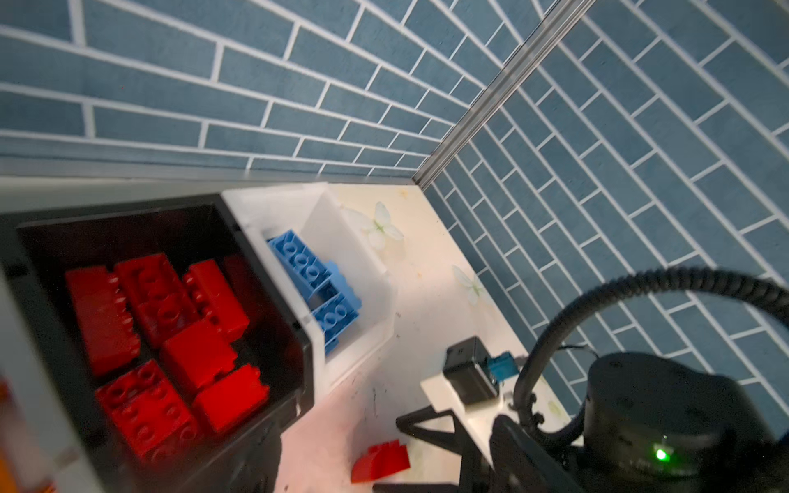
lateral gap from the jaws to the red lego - 0.4 cm left.
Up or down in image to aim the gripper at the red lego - Down.
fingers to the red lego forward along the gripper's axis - 8.3 cm.
